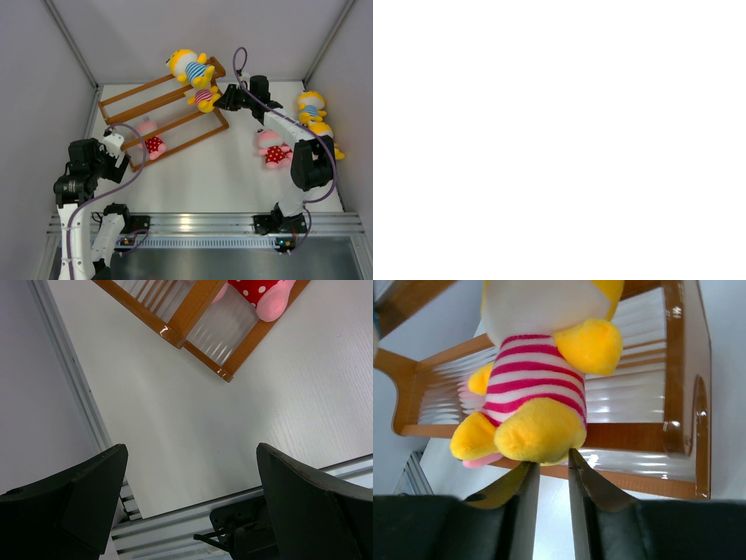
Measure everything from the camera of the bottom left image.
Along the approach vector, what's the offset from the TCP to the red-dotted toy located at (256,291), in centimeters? Roughly 20.9 centimeters ahead of the tips.
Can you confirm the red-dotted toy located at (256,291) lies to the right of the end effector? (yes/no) Yes
